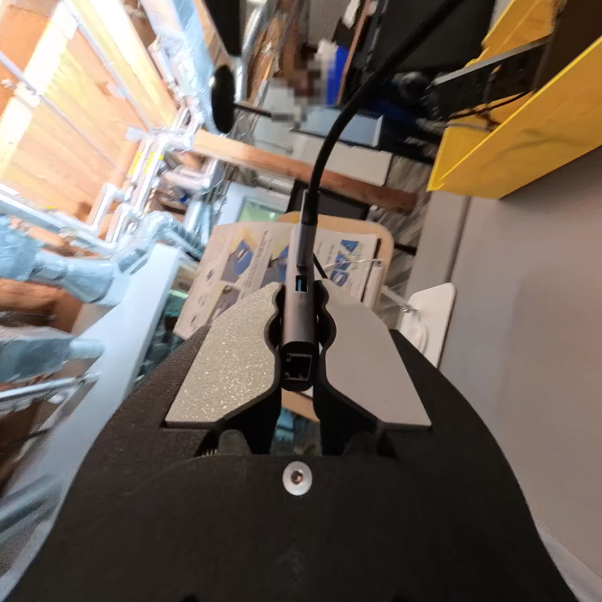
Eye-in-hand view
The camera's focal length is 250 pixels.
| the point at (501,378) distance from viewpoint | 28.3cm |
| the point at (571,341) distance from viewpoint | 22.5cm |
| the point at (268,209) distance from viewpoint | 440.0cm |
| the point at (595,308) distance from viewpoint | 21.4cm |
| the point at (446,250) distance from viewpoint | 48.9cm |
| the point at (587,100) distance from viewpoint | 21.1cm |
